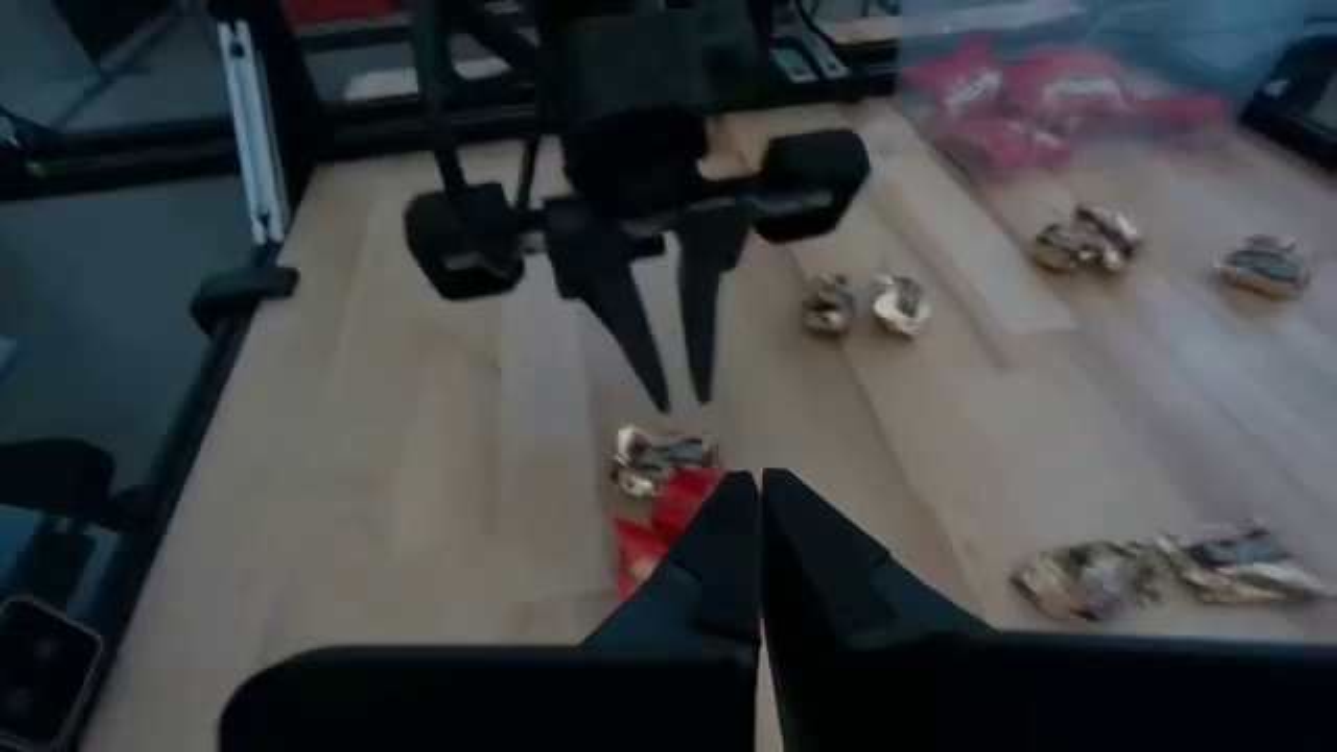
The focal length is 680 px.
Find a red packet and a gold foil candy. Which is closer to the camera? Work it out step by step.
Red packet: pixel (690, 483), depth ~ 29.3 cm
Gold foil candy: pixel (899, 301), depth ~ 36.5 cm
Depths: 29.3 < 36.5
Closer to the camera: red packet
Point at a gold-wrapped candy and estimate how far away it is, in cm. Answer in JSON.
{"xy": [652, 456], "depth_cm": 31.0}
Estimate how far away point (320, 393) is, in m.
0.361
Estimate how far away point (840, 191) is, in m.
0.289
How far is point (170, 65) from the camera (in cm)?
286.2
